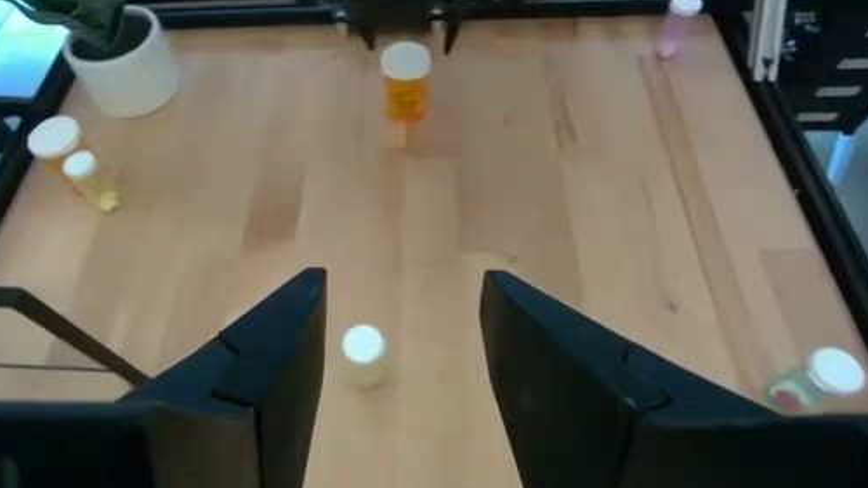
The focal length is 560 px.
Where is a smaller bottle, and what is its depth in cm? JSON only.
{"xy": [82, 167], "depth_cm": 48.0}
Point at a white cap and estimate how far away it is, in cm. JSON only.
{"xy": [834, 370], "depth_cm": 32.8}
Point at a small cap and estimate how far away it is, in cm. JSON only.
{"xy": [363, 342], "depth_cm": 36.7}
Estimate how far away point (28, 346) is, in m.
0.45
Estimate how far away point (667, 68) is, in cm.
57.2
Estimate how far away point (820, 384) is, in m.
0.33
